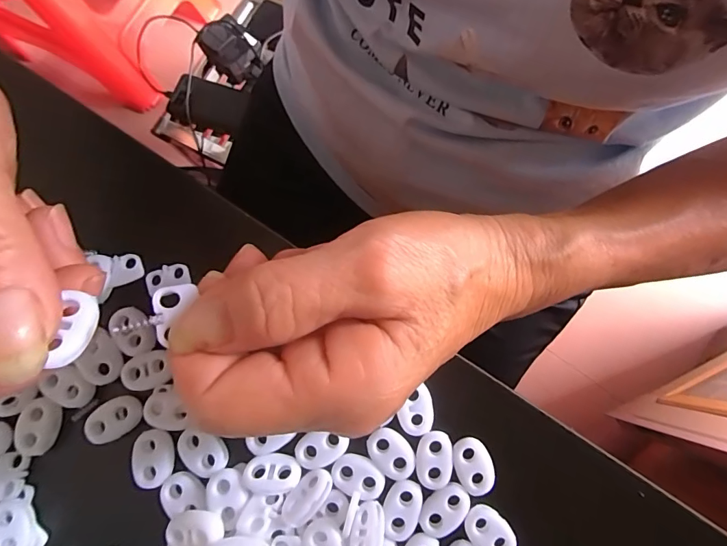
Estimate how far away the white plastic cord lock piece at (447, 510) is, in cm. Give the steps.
Opposite edges: (423, 532), (466, 492)
Physical size ≈ 2.4 cm
Apparent size = √((466 − 423)² + (532 − 492)²) = 59 px
Focal length ≈ 410 px
Depth = focal length × physical size ÷ apparent size = 410 × 2.4 ÷ 59 = 16.7 cm
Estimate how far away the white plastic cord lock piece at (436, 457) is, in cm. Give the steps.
Opposite edges: (434, 430), (434, 490)
Physical size ≈ 2.5 cm
Apparent size = 490 − 430 = 60 px
Depth = focal length × physical size ÷ apparent size = 410 × 2.5 ÷ 60 = 17.1 cm
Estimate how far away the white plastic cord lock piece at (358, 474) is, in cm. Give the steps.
Opposite edges: (332, 477), (385, 477)
Physical size ≈ 2.2 cm
Apparent size = 385 − 332 = 53 px
Depth = focal length × physical size ÷ apparent size = 410 × 2.2 ÷ 53 = 17.0 cm
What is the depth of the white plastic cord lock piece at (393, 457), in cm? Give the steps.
Opposite edges: (372, 433), (410, 475)
Physical size ≈ 2.3 cm
Apparent size = √((410 − 372)² + (475 − 433)²) = 57 px
Depth = focal length × physical size ÷ apparent size = 410 × 2.3 ÷ 57 = 16.5 cm
